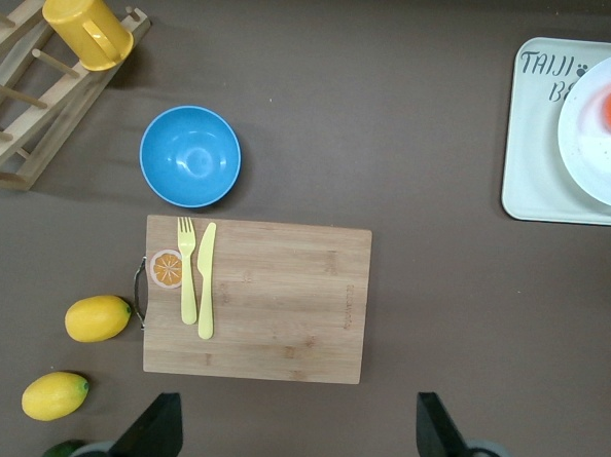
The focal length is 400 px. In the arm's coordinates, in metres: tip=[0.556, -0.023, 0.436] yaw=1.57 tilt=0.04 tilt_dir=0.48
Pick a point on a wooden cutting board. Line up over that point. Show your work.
Wooden cutting board: at (288, 281)
Going straight down, the gripper lands at: (312, 256)
Error right in the picture ~ -0.036 m
Error up in the picture ~ -0.037 m
Picture right, in the arm's axes = (cos(yaw), sin(yaw)) = (cos(1.57), sin(1.57)) = (0.001, 1.000)
Picture up, in the arm's axes = (-sin(yaw), cos(yaw)) = (-1.000, 0.001)
Move = error right * picture right + error up * picture up = -0.036 * (0.001, 1.000) + (-0.037) * (-1.000, 0.001) = (0.037, -0.036) m
New position = tip + move = (0.556, -0.023) + (0.037, -0.036) = (0.593, -0.059) m
Distance to move = sqrt(0.037**2 + (-0.036)**2) = 0.052 m
Lined up before moving (within 0.02 m)? 0.052 >= 0.02, so no
